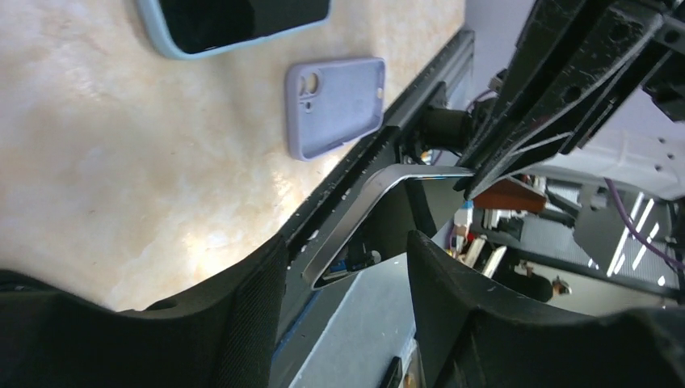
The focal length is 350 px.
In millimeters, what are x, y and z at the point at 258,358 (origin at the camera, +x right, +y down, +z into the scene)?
(-26, 48, 102)

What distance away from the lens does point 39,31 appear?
13.4cm

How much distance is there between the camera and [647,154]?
0.418m

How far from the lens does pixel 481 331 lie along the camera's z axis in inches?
2.65

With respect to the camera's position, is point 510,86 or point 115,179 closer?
point 115,179

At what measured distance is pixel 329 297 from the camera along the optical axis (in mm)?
383

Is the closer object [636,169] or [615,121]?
[636,169]

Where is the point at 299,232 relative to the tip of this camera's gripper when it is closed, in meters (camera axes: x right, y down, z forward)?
(-0.045, 0.016, 0.173)

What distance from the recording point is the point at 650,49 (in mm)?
182

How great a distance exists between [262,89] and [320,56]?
0.074m

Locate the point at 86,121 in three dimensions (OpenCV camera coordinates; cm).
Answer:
(-11.6, -3.2, 15.3)

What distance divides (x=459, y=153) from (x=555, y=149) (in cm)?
27.4

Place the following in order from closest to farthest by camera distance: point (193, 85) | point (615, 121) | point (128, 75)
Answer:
point (128, 75) < point (193, 85) < point (615, 121)

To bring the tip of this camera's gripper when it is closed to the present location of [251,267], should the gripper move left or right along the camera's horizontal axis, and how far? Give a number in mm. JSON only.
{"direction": "left", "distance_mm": 29}

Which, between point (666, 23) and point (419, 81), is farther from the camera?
point (419, 81)

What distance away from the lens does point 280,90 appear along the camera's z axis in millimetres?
258

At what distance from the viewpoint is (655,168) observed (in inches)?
16.27

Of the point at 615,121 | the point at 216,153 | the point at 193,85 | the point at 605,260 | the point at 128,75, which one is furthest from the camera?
the point at 605,260

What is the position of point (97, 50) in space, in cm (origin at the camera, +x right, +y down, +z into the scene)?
(-11.0, -6.3, 15.1)

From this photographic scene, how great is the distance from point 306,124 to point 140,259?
15.7 cm

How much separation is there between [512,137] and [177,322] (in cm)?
19.9

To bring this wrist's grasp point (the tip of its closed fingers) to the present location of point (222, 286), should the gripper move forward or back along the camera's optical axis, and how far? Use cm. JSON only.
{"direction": "back", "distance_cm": 6.1}

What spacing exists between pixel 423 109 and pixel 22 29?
460 millimetres

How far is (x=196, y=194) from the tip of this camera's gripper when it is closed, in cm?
11.3

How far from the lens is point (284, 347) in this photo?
0.323 m

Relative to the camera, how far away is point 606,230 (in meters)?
0.998

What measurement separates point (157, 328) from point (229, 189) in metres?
0.193
